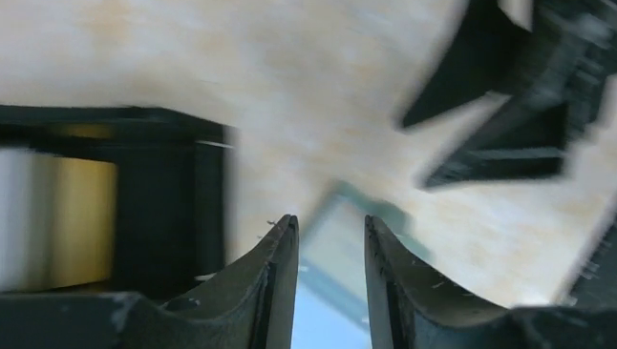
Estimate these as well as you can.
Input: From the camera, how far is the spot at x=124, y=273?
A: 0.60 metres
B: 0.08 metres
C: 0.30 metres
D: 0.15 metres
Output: C: 0.30 metres
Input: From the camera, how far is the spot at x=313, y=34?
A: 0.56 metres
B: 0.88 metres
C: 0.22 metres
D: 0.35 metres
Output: D: 0.35 metres
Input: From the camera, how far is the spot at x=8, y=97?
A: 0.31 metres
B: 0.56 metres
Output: A: 0.31 metres
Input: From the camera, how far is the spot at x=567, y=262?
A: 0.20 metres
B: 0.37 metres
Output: B: 0.37 metres
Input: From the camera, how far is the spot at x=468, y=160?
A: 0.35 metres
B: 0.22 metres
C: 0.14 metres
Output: B: 0.22 metres
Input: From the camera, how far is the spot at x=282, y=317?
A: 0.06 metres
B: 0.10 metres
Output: B: 0.10 metres
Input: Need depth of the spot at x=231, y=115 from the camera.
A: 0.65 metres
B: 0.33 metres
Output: B: 0.33 metres
